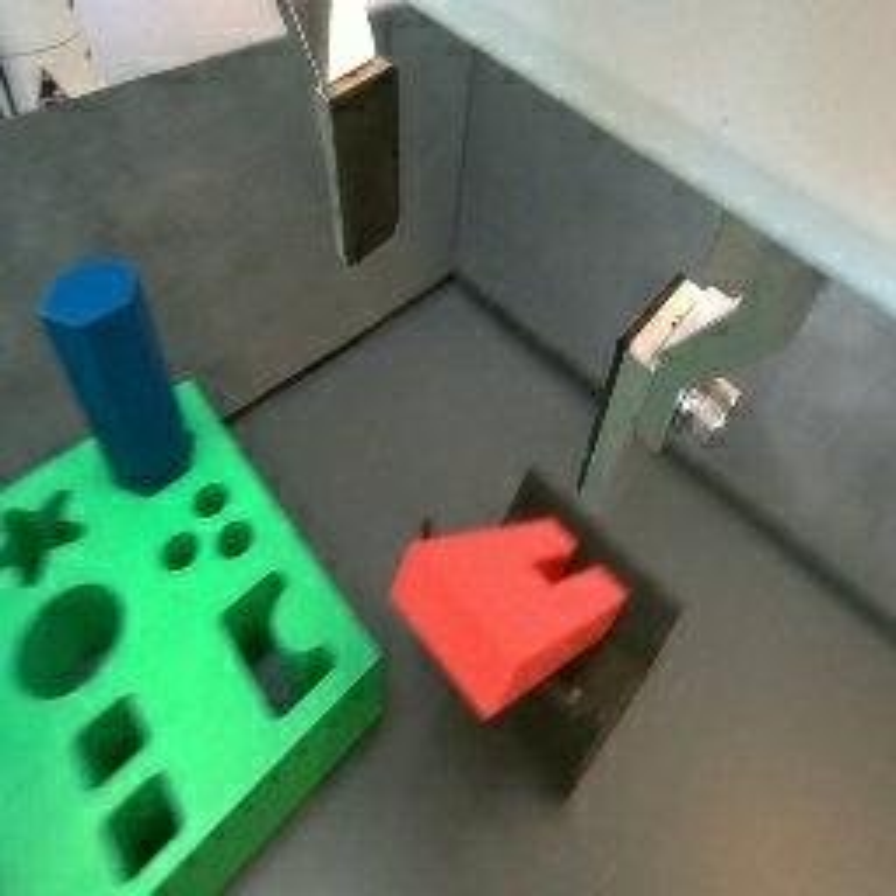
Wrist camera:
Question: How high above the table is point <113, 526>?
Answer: 5.0 centimeters

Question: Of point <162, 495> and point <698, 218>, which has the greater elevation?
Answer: Point <698, 218>

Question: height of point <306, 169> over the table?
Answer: 9.8 centimeters

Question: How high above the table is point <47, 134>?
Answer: 15.1 centimeters

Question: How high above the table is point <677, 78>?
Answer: 29.3 centimeters

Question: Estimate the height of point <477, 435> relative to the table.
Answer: 0.0 centimeters

